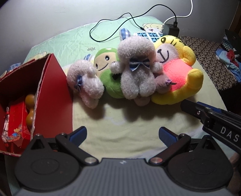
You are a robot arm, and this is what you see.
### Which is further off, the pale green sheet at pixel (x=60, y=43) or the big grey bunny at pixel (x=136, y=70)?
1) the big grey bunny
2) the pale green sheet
2) the pale green sheet

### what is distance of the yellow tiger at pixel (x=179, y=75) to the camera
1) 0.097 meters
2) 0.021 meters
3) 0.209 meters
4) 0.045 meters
3) 0.209 meters

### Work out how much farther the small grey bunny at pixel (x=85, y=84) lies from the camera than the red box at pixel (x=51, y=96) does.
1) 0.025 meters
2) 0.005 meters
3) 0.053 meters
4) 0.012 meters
3) 0.053 meters

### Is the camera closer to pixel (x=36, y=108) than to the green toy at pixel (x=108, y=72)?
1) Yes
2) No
1) Yes

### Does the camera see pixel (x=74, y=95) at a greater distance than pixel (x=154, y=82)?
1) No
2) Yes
2) Yes

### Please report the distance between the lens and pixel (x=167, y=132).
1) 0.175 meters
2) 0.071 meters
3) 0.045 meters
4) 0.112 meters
4) 0.112 meters

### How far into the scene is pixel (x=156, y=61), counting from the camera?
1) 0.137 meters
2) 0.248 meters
2) 0.248 meters

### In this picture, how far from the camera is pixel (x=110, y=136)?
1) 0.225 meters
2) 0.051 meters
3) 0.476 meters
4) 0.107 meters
1) 0.225 meters

